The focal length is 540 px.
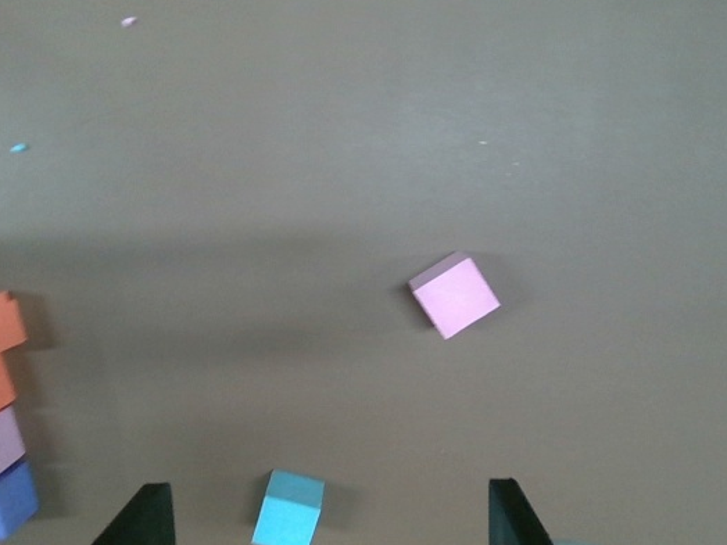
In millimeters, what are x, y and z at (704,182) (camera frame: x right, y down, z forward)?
(360, -95, 563)

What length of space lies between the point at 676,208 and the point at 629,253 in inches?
2.62

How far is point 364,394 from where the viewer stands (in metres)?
0.600

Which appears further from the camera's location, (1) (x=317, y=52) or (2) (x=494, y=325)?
(2) (x=494, y=325)

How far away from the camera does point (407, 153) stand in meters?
0.560

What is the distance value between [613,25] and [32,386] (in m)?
0.733

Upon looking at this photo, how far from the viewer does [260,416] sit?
604 millimetres

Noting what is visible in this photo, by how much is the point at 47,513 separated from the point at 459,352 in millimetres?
522

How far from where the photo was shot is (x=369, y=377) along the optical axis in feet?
1.959

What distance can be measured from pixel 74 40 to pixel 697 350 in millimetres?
738

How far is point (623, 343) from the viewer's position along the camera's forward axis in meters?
0.590

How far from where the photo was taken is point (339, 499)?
62.0 centimetres

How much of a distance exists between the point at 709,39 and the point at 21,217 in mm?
735

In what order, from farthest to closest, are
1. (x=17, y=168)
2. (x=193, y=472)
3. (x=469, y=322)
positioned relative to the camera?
1. (x=193, y=472)
2. (x=17, y=168)
3. (x=469, y=322)

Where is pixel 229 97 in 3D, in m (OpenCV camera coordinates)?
(-0.136, -0.178, 0.553)

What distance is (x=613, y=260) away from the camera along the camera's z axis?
0.576 m

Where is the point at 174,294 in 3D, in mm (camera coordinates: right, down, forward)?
(-206, 24, 584)

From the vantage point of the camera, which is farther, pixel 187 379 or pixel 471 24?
pixel 187 379

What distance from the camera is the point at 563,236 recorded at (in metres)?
0.572

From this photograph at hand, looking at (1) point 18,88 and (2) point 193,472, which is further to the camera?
(2) point 193,472

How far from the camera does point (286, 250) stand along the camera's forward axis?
57.6cm

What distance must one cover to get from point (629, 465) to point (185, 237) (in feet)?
1.855

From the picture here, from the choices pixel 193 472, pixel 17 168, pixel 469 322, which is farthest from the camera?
pixel 193 472
